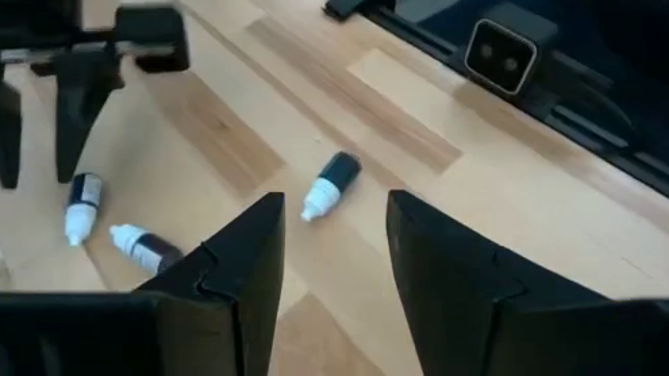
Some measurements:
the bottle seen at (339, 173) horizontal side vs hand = right
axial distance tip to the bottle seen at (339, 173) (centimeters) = 14
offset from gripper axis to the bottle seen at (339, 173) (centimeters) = 1 right, 6 down
